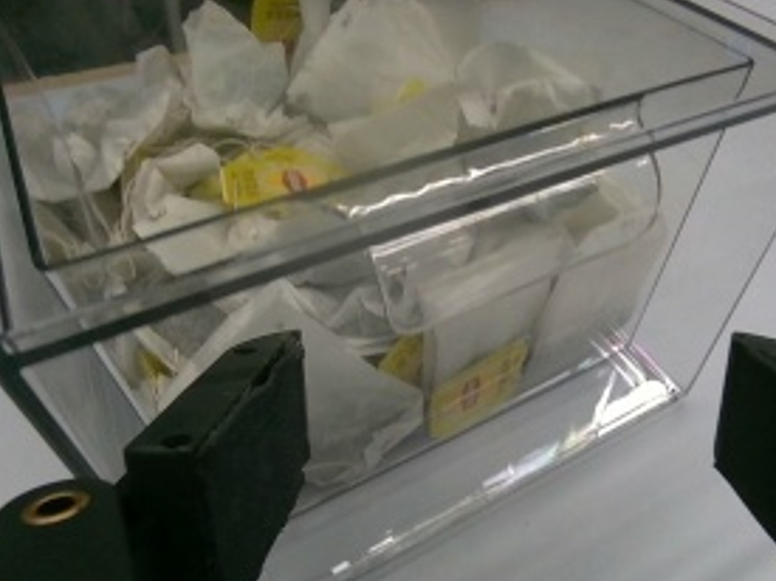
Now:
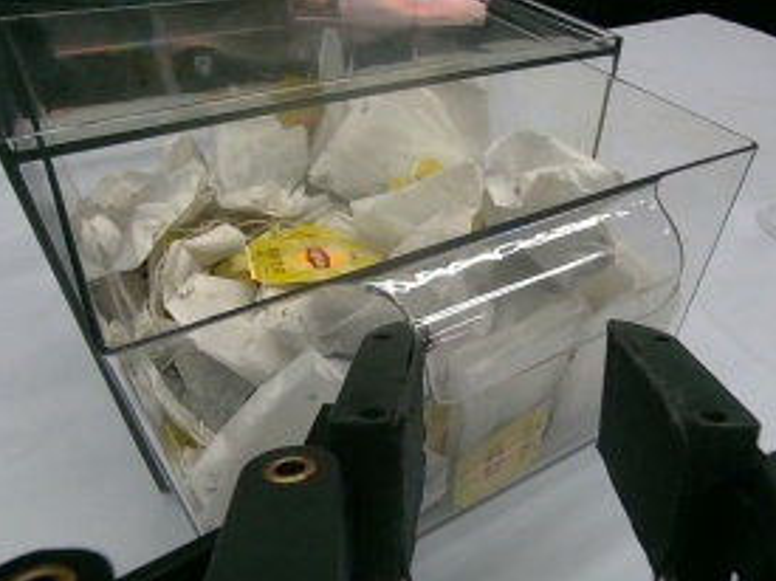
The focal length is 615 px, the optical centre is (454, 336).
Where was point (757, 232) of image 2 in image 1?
out of view
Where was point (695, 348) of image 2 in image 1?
out of view
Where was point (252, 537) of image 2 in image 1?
on the gripper
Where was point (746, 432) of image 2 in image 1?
on the gripper
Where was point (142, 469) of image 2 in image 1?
out of view
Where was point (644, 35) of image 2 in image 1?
out of view
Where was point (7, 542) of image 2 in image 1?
out of view
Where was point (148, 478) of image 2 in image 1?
out of view
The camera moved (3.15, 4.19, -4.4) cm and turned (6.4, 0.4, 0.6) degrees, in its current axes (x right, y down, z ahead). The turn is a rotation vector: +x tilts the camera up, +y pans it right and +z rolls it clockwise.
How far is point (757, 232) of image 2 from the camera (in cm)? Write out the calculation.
Same point in image 1: out of view, so can't triangulate
Estimated depth ≈ 31.4 cm
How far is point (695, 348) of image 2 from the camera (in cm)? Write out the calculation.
Same point in image 1: out of view, so can't triangulate
Estimated depth ≈ 24.7 cm
